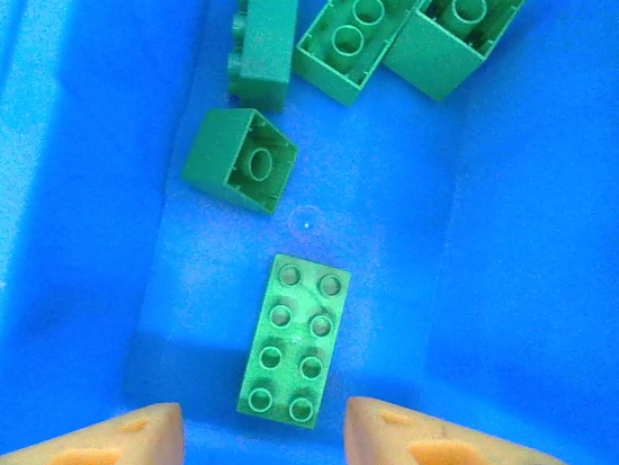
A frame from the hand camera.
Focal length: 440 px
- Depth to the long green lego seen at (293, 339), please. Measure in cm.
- Roughly 17.1 cm
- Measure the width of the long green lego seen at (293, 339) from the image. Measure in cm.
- Roughly 3.1 cm
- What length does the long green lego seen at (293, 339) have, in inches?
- Roughly 2.5 in
